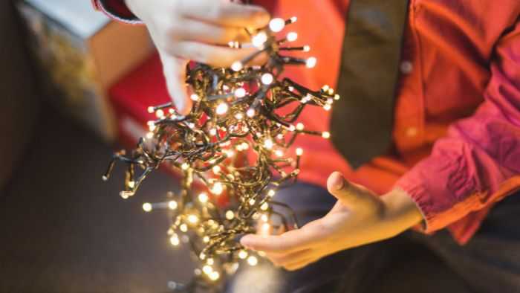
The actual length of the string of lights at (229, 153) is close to 28.0 centimetres.
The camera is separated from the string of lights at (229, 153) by 81.4 centimetres.
